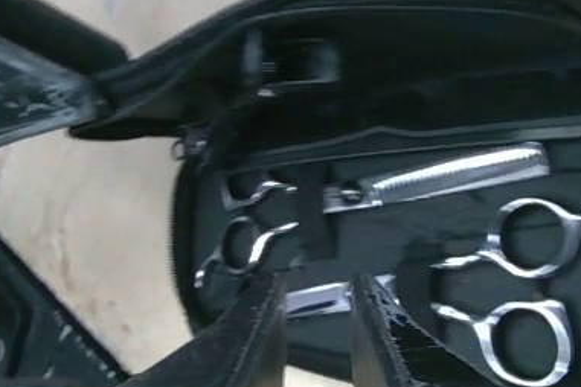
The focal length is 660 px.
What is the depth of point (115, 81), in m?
0.20
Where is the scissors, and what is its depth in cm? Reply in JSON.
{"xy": [574, 223], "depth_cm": 19.1}
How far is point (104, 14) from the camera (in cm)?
38.8
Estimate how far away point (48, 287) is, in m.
0.42
